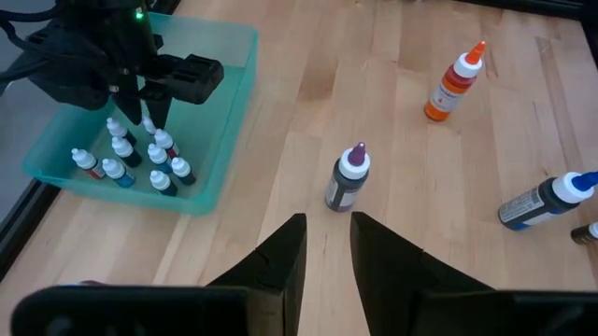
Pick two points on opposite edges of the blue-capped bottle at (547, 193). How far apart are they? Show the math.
Actual size ≈ 3.5 cm
Endpoints: (542, 182), (556, 214)
Apparent size = √((556 - 542)² + (214 - 182)²) = 35 px
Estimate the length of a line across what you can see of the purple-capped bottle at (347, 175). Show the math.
Actual size ≈ 3.1 cm
Endpoints: (333, 169), (363, 183)
Apparent size = √((363 - 333)² + (183 - 169)²) = 33 px
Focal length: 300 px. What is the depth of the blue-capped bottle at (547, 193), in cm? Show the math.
Depth = focal length × actual size / apparent size = 300 × 3.5 / 35 = 30.0 cm
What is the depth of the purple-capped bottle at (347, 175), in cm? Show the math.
Depth = focal length × actual size / apparent size = 300 × 3.1 / 33 = 28.2 cm
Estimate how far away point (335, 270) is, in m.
0.325
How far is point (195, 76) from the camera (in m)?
0.274
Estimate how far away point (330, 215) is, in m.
0.355
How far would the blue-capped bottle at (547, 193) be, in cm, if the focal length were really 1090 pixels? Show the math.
Depth = focal length × actual size / apparent size = 1090 × 3.5 / 35 = 109.0 cm
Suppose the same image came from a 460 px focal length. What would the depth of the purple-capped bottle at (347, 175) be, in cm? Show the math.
Depth = focal length × actual size / apparent size = 460 × 3.1 / 33 = 43.2 cm
